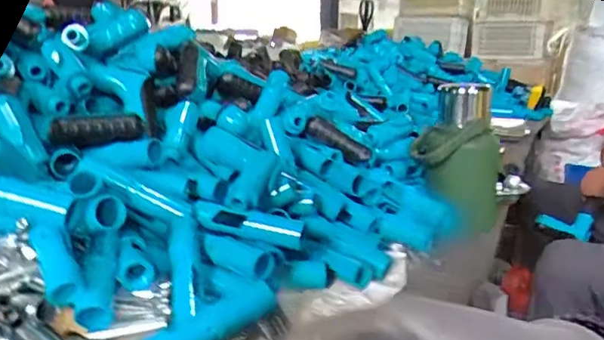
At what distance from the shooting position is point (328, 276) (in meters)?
0.574

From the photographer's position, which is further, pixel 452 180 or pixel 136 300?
pixel 452 180

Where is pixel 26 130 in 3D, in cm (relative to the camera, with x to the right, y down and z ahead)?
(-27.8, -4.0, 54.1)

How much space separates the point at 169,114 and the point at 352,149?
26.1 centimetres

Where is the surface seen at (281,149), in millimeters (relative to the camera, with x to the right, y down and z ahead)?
(-27, -27, 688)

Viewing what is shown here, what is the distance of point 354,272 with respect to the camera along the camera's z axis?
57.0 centimetres

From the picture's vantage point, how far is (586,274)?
0.989 metres

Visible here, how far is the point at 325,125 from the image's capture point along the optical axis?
764mm

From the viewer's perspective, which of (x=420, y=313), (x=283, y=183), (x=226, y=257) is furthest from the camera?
(x=283, y=183)

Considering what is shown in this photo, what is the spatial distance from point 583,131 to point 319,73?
1088 millimetres

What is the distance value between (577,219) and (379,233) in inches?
27.63

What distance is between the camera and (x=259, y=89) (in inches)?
29.87

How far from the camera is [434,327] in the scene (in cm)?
20.7

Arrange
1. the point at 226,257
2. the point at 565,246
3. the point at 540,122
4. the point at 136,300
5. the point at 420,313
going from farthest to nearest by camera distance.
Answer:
1. the point at 540,122
2. the point at 565,246
3. the point at 226,257
4. the point at 136,300
5. the point at 420,313

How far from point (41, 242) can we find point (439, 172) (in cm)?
51.9

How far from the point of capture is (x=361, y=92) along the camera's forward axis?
1.341m

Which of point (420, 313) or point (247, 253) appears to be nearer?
point (420, 313)

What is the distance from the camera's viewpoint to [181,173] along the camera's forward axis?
617 mm

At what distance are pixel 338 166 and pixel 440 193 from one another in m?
0.202

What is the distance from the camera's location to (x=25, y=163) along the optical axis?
51.5cm

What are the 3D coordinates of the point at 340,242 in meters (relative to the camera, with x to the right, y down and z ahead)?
(0.044, 0.082, 0.611)

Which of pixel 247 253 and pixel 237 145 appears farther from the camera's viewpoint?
pixel 237 145

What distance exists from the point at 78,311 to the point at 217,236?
15.4 cm
